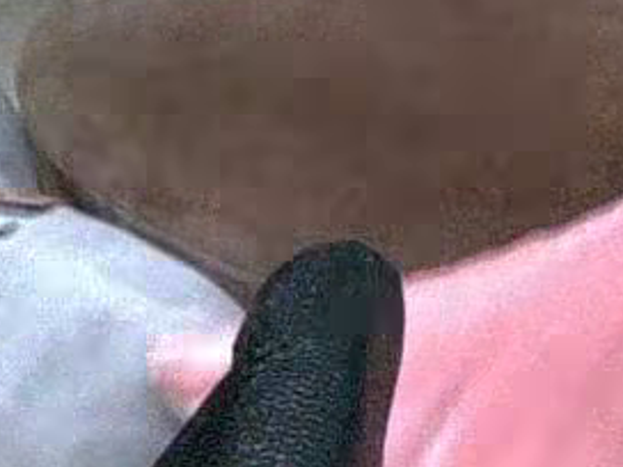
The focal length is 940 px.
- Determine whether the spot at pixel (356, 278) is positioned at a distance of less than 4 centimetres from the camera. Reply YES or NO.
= NO
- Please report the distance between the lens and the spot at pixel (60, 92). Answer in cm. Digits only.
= 62.3
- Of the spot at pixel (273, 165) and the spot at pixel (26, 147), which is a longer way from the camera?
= spot at pixel (26, 147)
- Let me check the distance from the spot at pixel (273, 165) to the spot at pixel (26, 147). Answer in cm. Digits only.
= 23.1
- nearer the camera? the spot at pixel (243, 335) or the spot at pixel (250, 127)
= spot at pixel (243, 335)
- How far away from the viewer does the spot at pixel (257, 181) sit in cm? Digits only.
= 49.2
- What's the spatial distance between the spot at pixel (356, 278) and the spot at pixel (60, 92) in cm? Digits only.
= 56.5
